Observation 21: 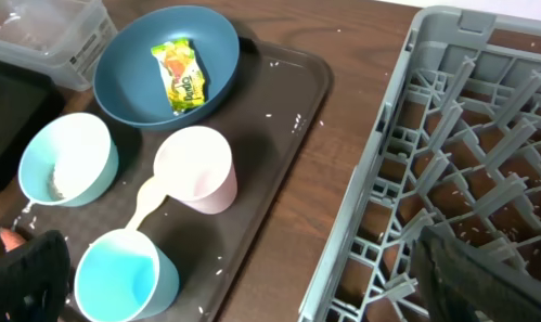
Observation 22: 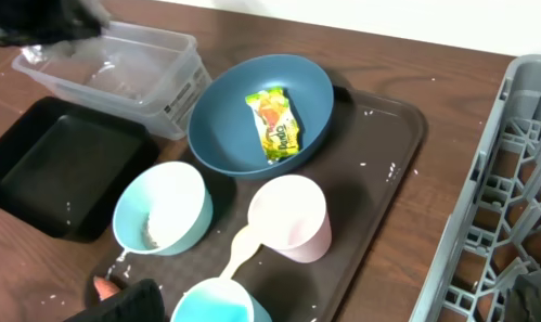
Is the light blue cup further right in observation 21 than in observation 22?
no
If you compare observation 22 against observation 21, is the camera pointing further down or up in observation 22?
up
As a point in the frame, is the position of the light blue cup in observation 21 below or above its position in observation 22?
above
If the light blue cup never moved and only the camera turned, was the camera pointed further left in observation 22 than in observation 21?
yes
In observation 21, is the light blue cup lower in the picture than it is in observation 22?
no
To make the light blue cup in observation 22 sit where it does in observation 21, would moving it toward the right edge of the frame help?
no
